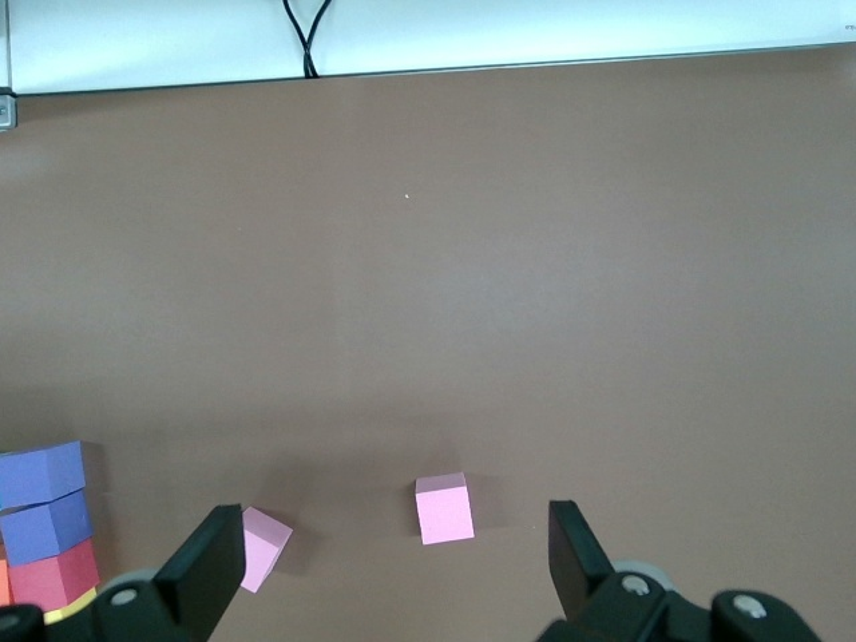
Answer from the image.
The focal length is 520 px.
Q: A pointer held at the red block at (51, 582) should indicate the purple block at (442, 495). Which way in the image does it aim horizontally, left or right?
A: right
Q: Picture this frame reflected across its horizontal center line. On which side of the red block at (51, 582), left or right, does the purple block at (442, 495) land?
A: right
